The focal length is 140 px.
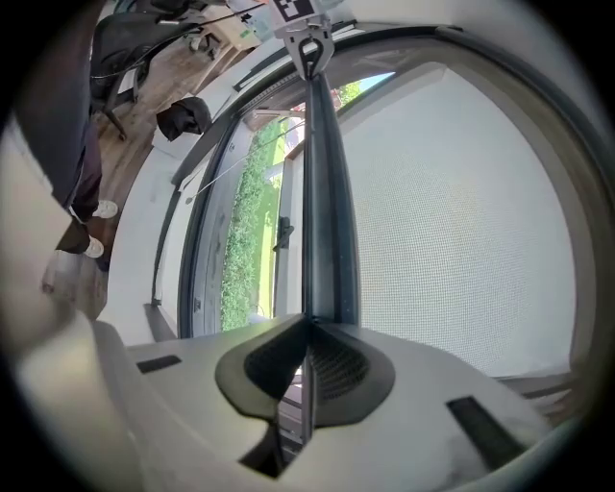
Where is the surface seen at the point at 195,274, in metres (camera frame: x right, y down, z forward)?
(-0.273, 0.079, 0.296)

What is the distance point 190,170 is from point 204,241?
0.786m

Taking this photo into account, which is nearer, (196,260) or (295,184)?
(196,260)

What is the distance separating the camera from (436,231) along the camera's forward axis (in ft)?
0.729

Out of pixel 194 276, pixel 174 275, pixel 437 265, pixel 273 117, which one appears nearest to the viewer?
pixel 437 265

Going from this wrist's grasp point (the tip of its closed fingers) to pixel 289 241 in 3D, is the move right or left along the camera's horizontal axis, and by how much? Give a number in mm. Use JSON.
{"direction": "left", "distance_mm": 64}

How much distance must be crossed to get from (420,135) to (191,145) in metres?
1.290

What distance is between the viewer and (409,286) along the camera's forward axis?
241 millimetres

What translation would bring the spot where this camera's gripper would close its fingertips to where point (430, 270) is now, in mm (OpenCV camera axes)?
(233, 0, 114)

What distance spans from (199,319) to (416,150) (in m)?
0.669

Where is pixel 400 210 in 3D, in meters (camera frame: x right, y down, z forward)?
(0.200, -0.068, 0.282)

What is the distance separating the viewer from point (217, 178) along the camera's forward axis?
1.227ft

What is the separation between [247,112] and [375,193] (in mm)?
559

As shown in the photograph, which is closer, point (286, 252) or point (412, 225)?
point (412, 225)

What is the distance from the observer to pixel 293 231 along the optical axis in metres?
0.556

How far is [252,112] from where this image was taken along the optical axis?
1.414 ft

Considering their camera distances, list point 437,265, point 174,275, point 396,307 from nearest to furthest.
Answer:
point 437,265 < point 396,307 < point 174,275

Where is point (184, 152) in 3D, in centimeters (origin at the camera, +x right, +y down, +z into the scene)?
(-93.2, -67.9, 79.4)

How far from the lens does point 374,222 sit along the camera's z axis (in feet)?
1.061

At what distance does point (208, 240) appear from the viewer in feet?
1.131

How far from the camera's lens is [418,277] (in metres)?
0.233

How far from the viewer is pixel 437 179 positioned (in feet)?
0.745

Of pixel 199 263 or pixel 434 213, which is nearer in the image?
pixel 434 213

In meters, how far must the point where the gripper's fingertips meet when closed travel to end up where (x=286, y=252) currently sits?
0.449

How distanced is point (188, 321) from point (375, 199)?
0.536m

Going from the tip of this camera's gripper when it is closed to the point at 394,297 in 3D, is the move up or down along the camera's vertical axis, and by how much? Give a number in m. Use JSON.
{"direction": "down", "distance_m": 0.059}

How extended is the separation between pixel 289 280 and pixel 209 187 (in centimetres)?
39.5
